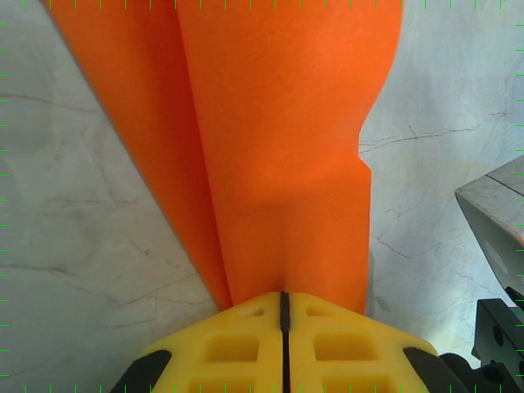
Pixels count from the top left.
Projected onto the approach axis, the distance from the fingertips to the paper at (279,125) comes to 1.2 cm.
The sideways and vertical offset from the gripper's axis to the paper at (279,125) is 0.1 cm left and 4.7 cm up.
